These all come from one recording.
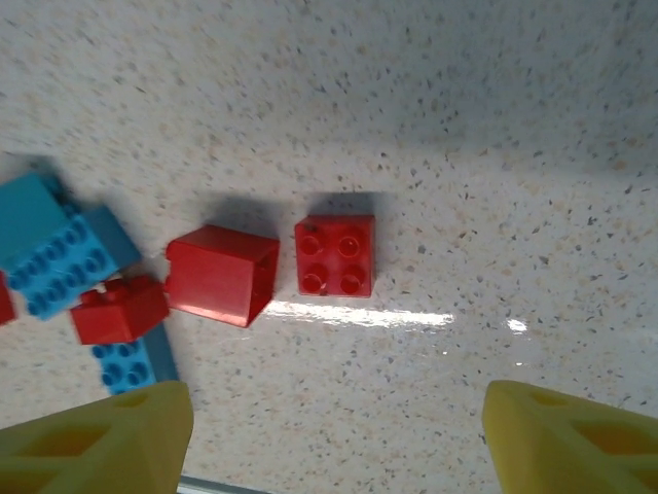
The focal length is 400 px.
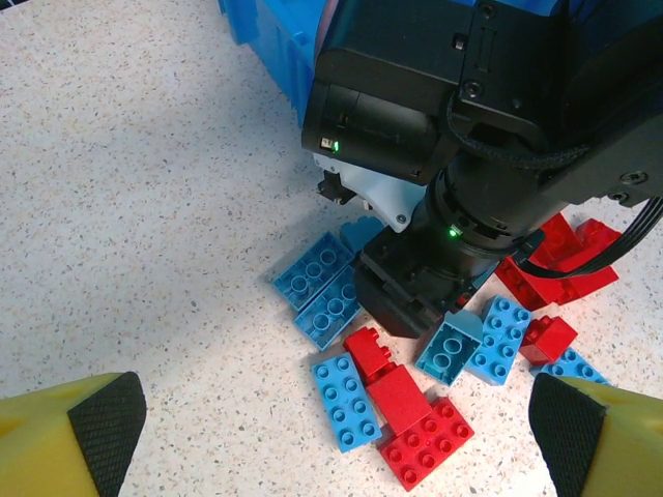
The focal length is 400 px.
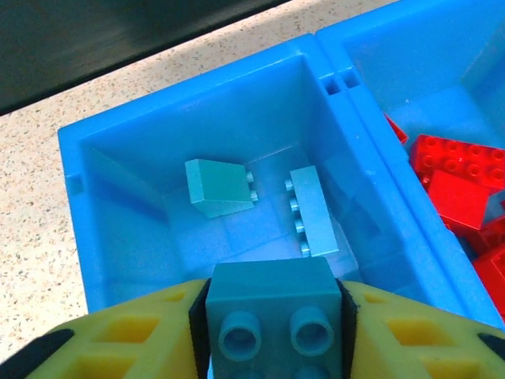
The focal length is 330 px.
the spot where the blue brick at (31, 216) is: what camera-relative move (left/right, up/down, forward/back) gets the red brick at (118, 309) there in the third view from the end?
left 1.9 inches / up 1.7 inches / forward 0.4 inches
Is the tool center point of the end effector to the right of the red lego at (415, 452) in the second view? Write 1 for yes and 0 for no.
0
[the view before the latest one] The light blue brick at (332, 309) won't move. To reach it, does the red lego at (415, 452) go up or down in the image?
up
